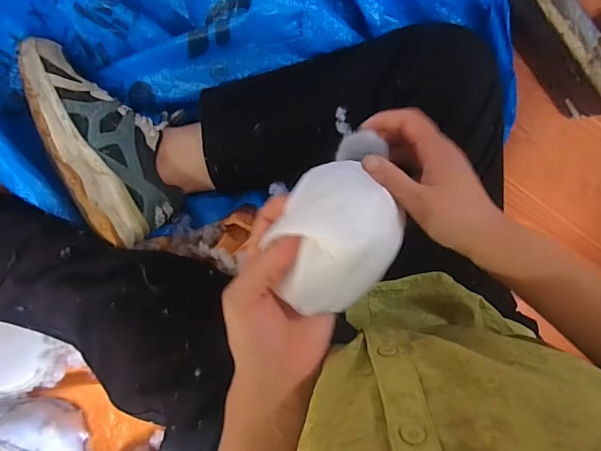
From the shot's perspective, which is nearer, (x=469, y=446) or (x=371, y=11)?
(x=469, y=446)

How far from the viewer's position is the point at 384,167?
1.048 feet

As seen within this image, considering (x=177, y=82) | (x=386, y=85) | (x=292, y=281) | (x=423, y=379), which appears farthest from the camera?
(x=177, y=82)

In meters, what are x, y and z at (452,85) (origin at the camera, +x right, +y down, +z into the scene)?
(0.159, -0.144, 0.418)

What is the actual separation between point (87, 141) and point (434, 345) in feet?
1.48

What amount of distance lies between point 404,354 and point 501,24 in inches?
17.43

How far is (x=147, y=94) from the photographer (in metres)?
0.56

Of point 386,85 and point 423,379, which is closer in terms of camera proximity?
point 423,379

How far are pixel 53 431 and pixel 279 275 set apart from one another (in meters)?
0.53

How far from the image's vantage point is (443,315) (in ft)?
1.39

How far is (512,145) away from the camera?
0.57 metres

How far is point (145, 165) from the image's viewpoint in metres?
0.51

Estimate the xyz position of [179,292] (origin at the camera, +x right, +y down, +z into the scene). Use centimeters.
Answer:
(-13.2, 7.5, 46.3)

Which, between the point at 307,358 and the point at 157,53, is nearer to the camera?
the point at 307,358

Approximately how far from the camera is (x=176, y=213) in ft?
1.83

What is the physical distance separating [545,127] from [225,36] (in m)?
0.44

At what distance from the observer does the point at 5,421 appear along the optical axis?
0.59 m

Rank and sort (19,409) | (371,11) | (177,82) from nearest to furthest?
(371,11), (177,82), (19,409)

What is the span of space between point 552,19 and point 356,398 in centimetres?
44.9

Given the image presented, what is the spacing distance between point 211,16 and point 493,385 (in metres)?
0.49

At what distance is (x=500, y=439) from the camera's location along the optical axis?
18.5cm

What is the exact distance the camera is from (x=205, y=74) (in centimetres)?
52.7

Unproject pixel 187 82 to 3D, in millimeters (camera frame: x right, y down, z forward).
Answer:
(-142, -180, 538)
